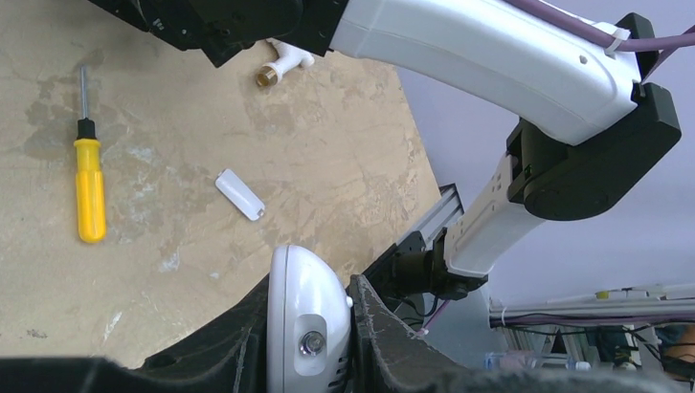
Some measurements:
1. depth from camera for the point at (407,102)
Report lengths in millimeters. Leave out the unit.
792
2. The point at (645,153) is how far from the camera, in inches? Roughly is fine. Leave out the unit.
10
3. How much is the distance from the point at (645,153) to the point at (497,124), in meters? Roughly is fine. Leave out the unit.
0.54
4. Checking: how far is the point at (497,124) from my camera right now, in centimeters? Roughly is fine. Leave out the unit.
78
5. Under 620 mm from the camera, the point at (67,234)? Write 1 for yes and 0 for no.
1
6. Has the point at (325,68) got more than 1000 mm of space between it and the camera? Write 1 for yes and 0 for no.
0
